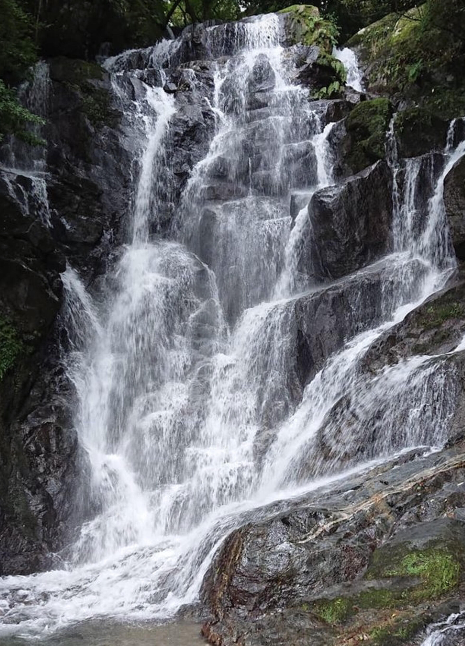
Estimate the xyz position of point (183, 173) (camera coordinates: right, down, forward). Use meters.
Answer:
(-1.51, -4.66, 18.97)

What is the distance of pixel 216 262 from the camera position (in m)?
16.8

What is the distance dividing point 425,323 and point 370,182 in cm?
512

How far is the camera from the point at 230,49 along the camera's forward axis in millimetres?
23548

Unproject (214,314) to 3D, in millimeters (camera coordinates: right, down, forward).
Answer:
(-467, -212, 15781)

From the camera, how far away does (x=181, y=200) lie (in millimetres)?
18443

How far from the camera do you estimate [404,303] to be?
42.4ft

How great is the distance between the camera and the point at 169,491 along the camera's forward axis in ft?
38.6

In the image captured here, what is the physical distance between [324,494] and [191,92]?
17011mm

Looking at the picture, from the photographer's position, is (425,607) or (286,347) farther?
(286,347)

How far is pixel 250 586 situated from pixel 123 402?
26.4 ft

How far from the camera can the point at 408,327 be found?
441 inches

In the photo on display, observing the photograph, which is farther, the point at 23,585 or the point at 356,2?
the point at 356,2

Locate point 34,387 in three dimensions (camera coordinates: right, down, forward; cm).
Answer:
(-433, 142, 1320)

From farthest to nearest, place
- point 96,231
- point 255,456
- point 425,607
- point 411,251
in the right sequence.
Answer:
1. point 96,231
2. point 411,251
3. point 255,456
4. point 425,607

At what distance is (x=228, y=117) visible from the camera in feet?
67.3

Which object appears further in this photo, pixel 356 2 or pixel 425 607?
pixel 356 2

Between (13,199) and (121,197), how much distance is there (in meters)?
4.53

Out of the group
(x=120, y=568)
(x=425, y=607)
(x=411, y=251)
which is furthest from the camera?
(x=411, y=251)

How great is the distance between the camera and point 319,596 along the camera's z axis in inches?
238

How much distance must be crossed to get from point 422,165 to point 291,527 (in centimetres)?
1094

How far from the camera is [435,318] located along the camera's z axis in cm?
1101

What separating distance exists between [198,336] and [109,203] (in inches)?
214
